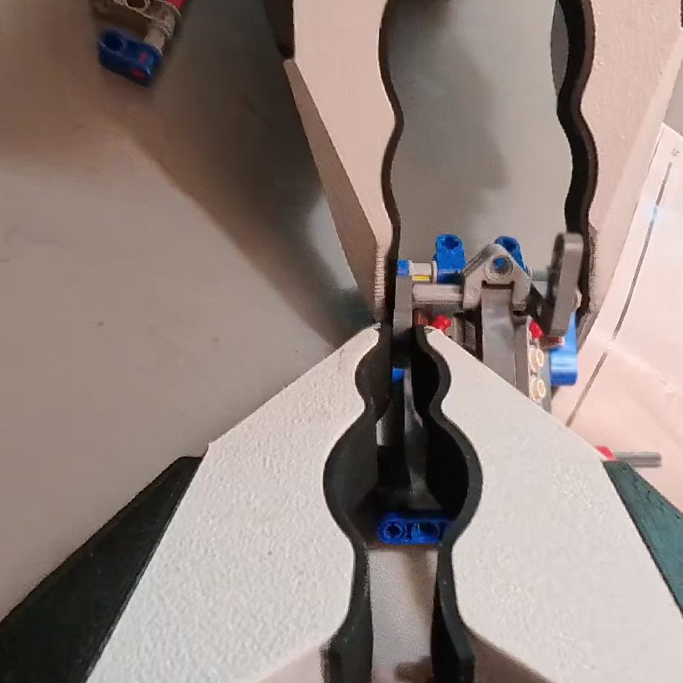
is the spot at pixel (499,486) more distant from the lens than the spot at pixel (305,328)
A) Yes B) No
B
is the spot at pixel (53,441) more distant from the lens than the spot at pixel (546,491)
A) Yes B) No
A
is the spot at pixel (479,397) more distant from the lens than the spot at pixel (567,402)
A) No B) Yes
A
What's the camera depth reading for the spot at pixel (151,677)?
A) 2.6 inches B) 1.8 inches
A
What is the direct line distance between the spot at pixel (479,397) and the spot at pixel (305,328)?
A) 6.5 inches B) 3.5 inches
B
The spot at pixel (567,402) to the spot at pixel (499,486), how far?
A) 4.3 inches B) 2.4 inches
A
How far is the spot at pixel (546,491) located from the spot at pixel (53,441)?
A) 8.1 inches B) 4.9 inches
B
